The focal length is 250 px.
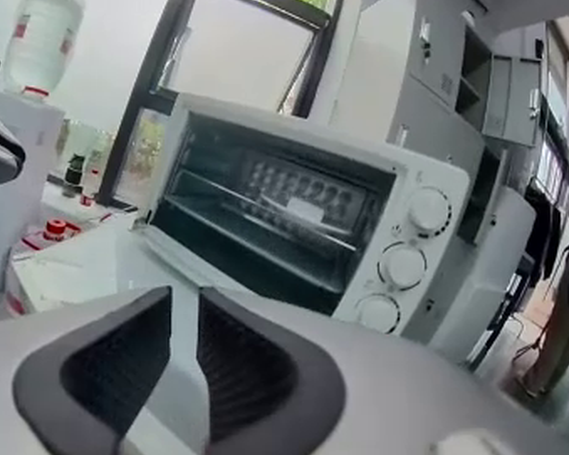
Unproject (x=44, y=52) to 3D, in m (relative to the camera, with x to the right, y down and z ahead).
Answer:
(-0.793, -0.591, 0.471)

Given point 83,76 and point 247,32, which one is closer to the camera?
point 83,76

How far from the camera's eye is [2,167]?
0.092 m

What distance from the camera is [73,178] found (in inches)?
37.52

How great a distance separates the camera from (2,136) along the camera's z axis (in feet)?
0.356

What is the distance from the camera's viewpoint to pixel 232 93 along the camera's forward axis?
4.457 ft

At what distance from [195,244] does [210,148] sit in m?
0.158

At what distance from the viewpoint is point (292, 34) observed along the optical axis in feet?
4.348

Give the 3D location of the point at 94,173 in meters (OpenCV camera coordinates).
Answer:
(-0.876, -0.225, 0.950)

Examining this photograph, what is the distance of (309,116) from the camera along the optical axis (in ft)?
4.484

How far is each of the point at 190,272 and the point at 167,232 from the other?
0.097m

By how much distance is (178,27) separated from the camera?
1017 millimetres

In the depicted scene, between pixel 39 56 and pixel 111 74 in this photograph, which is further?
pixel 111 74

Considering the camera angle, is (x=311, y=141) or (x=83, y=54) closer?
(x=311, y=141)

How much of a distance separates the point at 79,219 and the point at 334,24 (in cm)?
175.2

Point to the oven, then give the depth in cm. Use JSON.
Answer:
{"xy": [301, 207], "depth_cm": 37.1}

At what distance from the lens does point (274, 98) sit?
1.459 m

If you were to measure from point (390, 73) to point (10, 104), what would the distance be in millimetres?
1367
